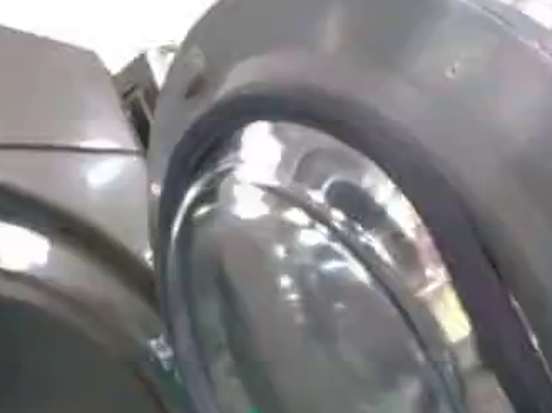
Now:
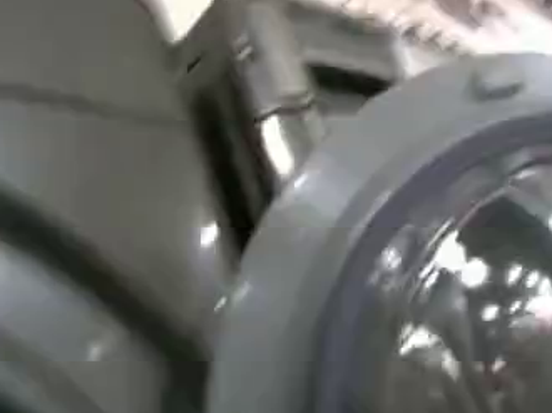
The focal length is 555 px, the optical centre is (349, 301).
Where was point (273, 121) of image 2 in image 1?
hidden
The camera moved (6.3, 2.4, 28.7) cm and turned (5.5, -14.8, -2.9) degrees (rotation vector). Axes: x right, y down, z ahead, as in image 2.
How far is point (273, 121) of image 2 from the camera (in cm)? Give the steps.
Same point in image 1: hidden, so can't triangulate
Depth by eye: about 49.4 cm
